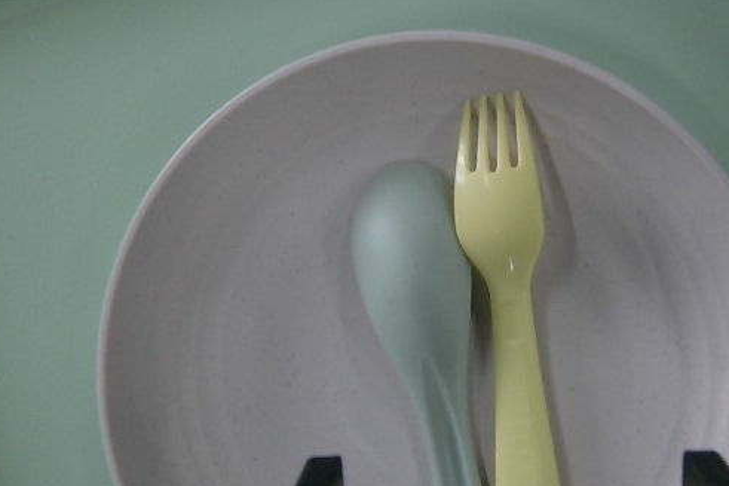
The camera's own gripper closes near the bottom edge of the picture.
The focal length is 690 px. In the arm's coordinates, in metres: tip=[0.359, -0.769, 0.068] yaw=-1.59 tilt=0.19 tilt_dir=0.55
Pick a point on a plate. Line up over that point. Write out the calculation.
Plate: pixel (245, 367)
Going straight down, the gripper lands at: (516, 433)
Offset right in the picture ≈ -0.085 m
Offset up in the picture ≈ 0.019 m
Picture right, in the arm's axes = (cos(yaw), sin(yaw)) = (cos(-1.59), sin(-1.59)) = (-0.019, -1.000)
Picture up, in the arm's axes = (-sin(yaw), cos(yaw)) = (1.000, -0.019)
Move = offset right * picture right + offset up * picture up = -0.085 * (-0.019, -1.000) + 0.019 * (1.000, -0.019) = (0.021, 0.085) m
Target = tip + move = (0.359, -0.769) + (0.021, 0.085) = (0.380, -0.684) m
Length of the move = sqrt(0.021^2 + 0.085^2) = 0.088 m
Lined up before the move (within 0.02 m)? 0.088 >= 0.02, so no
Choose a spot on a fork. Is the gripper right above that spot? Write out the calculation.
Fork: pixel (496, 199)
Going straight down, the gripper lands at: (516, 433)
Offset right in the picture ≈ -0.003 m
Offset up in the picture ≈ 0.069 m
Picture right, in the arm's axes = (cos(yaw), sin(yaw)) = (cos(-1.59), sin(-1.59)) = (-0.019, -1.000)
Picture up, in the arm's axes = (-sin(yaw), cos(yaw)) = (1.000, -0.019)
Move = offset right * picture right + offset up * picture up = -0.003 * (-0.019, -1.000) + 0.069 * (1.000, -0.019) = (0.069, 0.002) m
Target = tip + move = (0.359, -0.769) + (0.069, 0.002) = (0.428, -0.767) m
Length of the move = sqrt(0.069^2 + 0.002^2) = 0.069 m
Lined up (within 0.02 m)? 0.069 >= 0.02, so no
